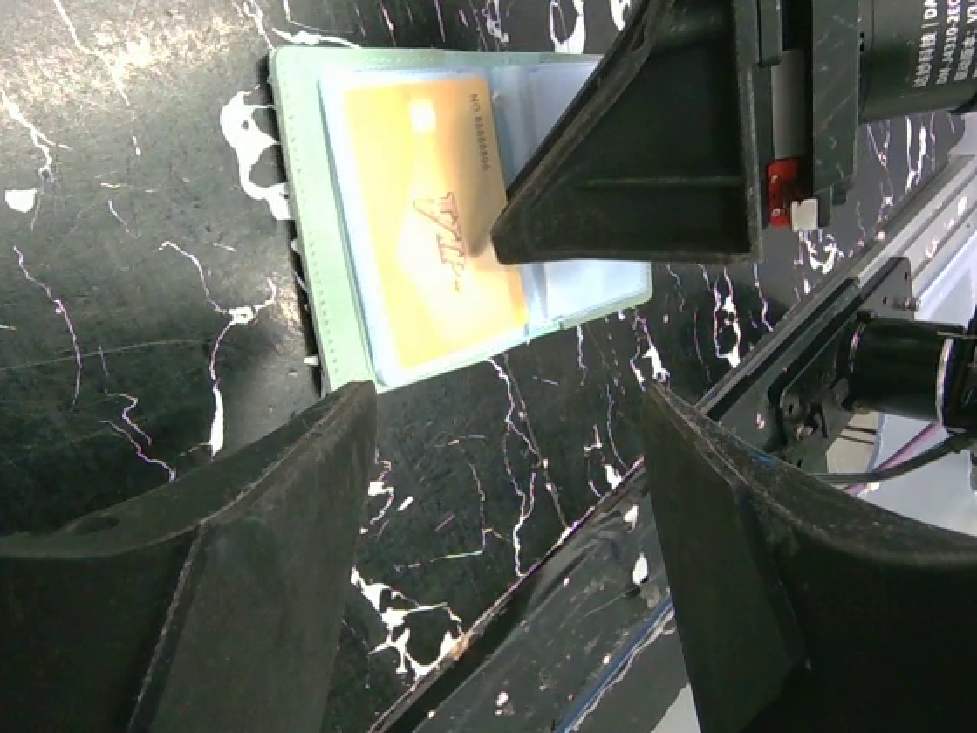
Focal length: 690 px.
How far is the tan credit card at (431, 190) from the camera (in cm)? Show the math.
True size ≈ 8.8 cm
Opposite edges: (412, 81), (459, 349)
Size in the image = √((459 − 412)² + (349 − 81)²) = 272 px
Distance from the camera = focal length × true size / size in the image = 690 × 8.8 / 272 = 22.3 cm
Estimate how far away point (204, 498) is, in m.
0.083
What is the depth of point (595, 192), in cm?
20.0
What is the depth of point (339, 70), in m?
0.201
